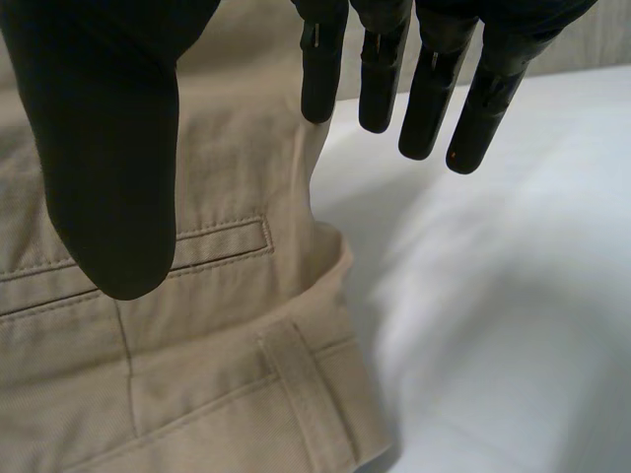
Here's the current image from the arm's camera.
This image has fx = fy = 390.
depth at the surface at (579, 60) ... 0.504 m
the surface at (593, 46) camera range ... 0.488 m
the surface at (612, 24) to the surface at (576, 35) dist ... 0.037 m
the surface at (579, 60) to the surface at (571, 56) dist ... 0.011 m
the surface at (612, 24) distance from lens ... 0.465 m
depth at the surface at (605, 37) ... 0.476 m
estimated depth of the surface at (571, 56) ... 0.507 m
